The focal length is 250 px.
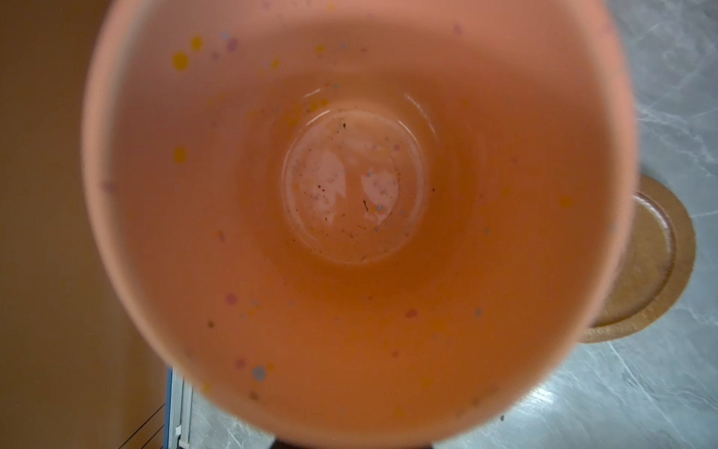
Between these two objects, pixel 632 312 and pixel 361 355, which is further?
pixel 632 312

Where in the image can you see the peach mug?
(350, 195)

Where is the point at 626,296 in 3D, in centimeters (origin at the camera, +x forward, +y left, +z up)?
(16.3, -17.9, -4.6)

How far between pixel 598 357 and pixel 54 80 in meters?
0.41

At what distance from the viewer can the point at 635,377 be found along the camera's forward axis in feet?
0.58

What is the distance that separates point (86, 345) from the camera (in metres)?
0.22

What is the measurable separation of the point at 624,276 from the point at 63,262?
1.295 feet

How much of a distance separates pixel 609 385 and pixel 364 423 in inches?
9.10

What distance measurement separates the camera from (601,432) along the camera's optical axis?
0.622 feet

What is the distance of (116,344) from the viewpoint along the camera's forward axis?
0.25m

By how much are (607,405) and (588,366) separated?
3.2cm

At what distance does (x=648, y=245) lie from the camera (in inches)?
6.11

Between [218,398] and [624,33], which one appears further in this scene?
[624,33]

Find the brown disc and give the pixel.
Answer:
(653, 264)

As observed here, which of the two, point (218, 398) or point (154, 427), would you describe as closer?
point (218, 398)

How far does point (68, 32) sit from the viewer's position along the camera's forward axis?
0.531 feet

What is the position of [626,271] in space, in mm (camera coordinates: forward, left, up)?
(160, -177, -30)

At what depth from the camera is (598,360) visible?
181 millimetres

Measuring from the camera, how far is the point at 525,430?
201mm
